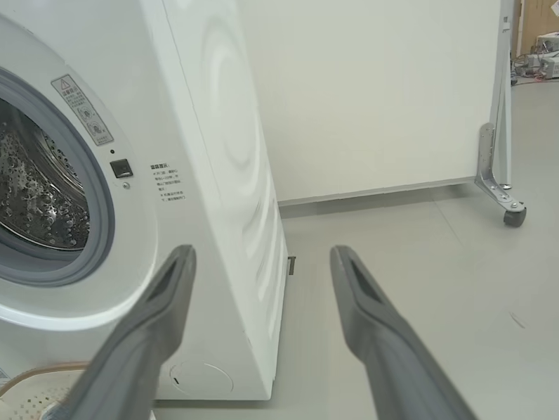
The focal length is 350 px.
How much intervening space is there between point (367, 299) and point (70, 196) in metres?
0.852

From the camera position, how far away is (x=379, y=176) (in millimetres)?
1107

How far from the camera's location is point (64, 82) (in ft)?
1.187

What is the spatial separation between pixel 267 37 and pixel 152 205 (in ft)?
2.279

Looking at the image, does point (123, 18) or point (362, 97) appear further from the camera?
point (362, 97)

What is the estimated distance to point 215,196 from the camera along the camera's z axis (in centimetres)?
43.0

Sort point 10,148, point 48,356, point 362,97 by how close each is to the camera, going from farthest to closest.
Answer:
point 362,97, point 10,148, point 48,356

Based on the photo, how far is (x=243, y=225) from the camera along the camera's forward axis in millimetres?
547

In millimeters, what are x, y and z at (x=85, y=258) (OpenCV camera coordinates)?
(-281, 68, 473)

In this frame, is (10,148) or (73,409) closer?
(73,409)

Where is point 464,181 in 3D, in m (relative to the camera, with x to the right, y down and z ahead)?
(0.546, -0.084, 1.106)

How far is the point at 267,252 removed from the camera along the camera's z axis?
712 millimetres

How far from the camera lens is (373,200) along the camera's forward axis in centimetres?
123.1

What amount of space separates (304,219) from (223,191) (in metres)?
0.750

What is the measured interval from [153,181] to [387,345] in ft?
1.182

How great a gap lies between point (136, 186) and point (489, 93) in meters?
0.954

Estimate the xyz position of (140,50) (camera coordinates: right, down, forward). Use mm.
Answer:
(-131, -148, 329)

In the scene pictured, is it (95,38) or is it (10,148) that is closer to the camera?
(95,38)

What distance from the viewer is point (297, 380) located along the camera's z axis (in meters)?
0.641

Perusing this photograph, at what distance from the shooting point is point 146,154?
0.375 metres

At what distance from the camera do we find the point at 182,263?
99mm

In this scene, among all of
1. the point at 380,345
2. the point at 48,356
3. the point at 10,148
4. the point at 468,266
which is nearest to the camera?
the point at 380,345

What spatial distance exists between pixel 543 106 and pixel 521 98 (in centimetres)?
19.6
